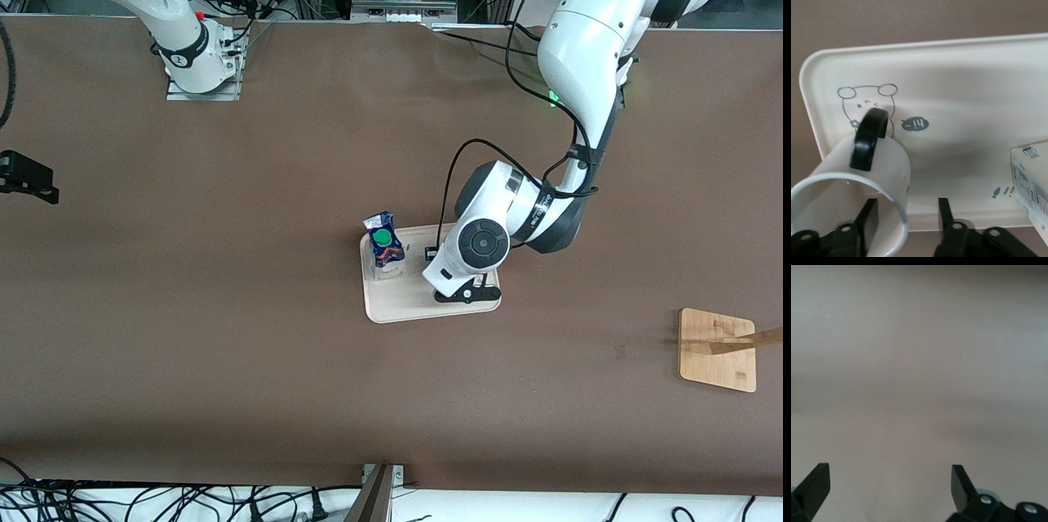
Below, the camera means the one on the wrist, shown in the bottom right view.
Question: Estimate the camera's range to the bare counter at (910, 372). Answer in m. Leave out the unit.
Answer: 0.603

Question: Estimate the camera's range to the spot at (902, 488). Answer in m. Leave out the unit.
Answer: 0.682

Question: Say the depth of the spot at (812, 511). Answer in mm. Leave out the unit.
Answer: 117

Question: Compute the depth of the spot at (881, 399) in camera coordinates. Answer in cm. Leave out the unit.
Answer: 61.6

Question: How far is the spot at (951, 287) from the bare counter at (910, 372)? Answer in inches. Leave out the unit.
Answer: 10.0

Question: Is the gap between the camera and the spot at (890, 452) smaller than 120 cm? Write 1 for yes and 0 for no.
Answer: 1

